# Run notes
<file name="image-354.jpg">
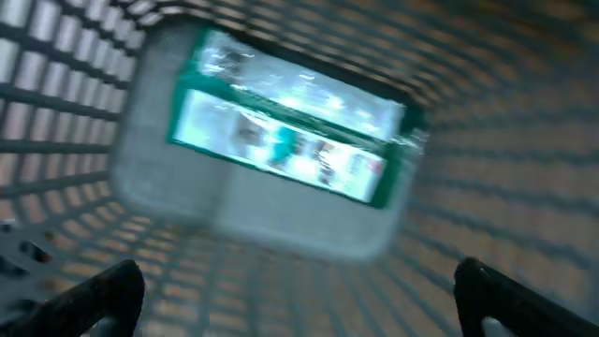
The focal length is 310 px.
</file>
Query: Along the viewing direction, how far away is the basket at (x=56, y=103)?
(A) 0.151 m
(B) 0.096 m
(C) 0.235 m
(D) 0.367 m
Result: C
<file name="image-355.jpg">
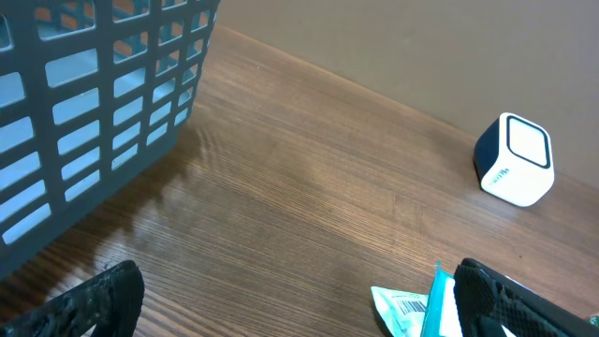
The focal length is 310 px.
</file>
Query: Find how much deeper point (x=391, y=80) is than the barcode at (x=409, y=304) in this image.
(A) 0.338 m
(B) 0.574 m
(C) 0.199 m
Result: A
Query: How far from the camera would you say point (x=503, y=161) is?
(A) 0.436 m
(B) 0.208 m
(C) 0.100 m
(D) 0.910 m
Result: A
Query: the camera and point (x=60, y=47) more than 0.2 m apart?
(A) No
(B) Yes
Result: A
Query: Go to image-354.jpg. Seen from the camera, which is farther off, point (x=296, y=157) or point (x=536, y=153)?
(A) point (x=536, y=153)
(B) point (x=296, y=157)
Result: B
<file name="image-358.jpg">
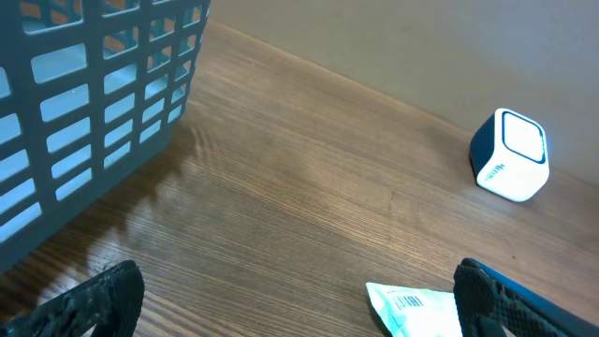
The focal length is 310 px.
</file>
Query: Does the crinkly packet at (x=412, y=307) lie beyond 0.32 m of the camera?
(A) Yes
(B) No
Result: B
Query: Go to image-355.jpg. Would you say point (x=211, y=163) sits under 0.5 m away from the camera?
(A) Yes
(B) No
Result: A
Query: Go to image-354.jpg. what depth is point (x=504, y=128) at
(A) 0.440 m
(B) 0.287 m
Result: B
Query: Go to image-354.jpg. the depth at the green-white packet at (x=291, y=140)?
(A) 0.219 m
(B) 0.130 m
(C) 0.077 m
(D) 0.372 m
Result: D
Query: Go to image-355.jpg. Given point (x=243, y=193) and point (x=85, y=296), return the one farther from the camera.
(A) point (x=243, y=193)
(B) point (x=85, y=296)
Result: A
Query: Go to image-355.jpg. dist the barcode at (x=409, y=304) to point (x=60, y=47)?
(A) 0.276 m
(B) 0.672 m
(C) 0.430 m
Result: A
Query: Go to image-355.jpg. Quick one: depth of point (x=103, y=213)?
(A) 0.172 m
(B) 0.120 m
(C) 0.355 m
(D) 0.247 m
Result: D
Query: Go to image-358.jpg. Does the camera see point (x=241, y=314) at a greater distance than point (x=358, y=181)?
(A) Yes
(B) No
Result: B
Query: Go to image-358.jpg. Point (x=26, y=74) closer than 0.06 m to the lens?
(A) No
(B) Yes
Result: A
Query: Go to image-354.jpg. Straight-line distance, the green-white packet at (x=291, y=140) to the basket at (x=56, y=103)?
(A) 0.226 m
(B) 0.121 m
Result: A
